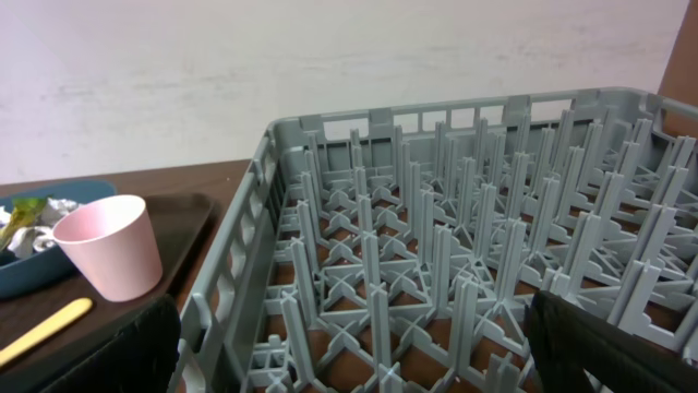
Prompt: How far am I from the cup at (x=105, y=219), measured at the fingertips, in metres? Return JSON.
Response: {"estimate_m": 0.346}

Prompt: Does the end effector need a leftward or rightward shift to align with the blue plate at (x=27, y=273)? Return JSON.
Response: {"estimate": "left"}

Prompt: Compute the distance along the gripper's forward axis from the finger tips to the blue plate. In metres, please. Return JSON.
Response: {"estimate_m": 0.206}

